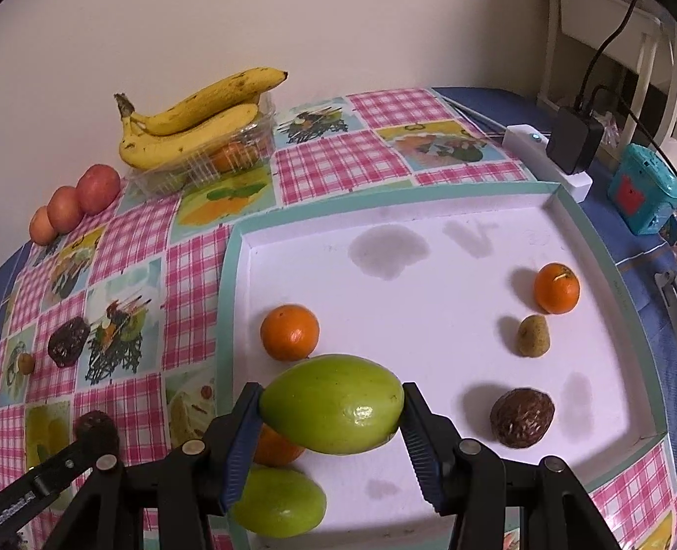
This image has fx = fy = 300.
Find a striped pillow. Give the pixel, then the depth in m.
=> I can't tell, because I don't see any striped pillow.
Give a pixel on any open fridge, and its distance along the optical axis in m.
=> The camera can't see the open fridge from here.
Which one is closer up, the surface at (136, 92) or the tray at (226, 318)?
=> The tray at (226, 318) sits closer.
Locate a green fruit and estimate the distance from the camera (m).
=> (332, 403), 0.089 m
